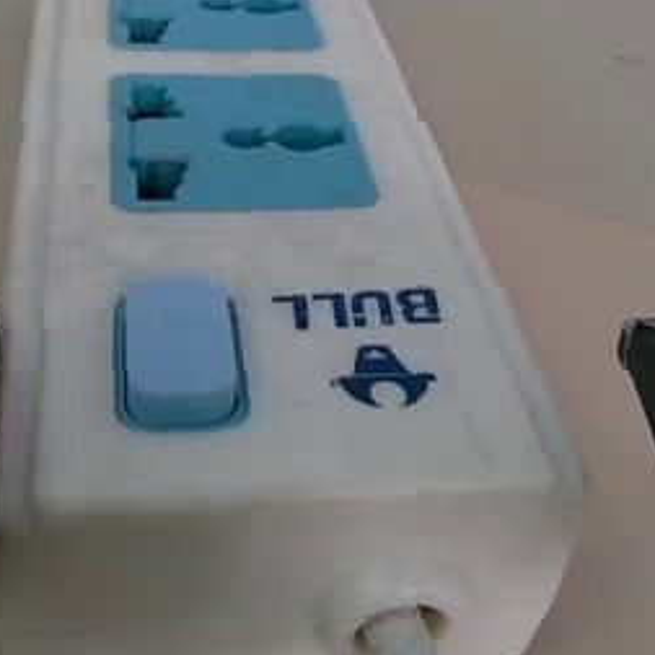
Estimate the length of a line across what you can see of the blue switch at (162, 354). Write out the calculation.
Physical size ≈ 1.3 cm
Endpoints: (114, 360), (240, 346)
Size in the image = sqrt((240 - 114)^2 + (360 - 346)^2) = 127 px
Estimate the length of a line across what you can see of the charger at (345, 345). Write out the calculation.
Physical size ≈ 5.6 cm
Endpoints: (6, 314), (535, 363)
Size in the image = sqrt((535 - 6)^2 + (363 - 314)^2) = 531 px
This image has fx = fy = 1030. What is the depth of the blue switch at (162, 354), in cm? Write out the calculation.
Depth = focal length * physical size / size in the image = 1030 * 1.3 / 127 = 10.5 cm
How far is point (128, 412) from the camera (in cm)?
9.9
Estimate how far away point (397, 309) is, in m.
0.112
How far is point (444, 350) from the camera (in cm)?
10.7
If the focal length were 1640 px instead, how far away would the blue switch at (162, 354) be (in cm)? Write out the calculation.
Depth = focal length * physical size / size in the image = 1640 * 1.3 / 127 = 16.8 cm
